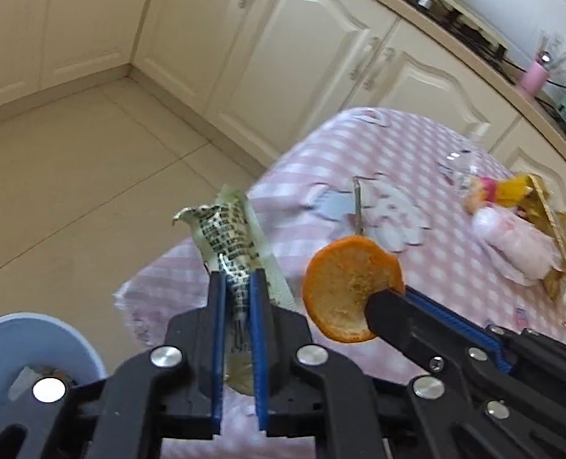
Point to the pale blue trash bin.
Answer:
(26, 360)
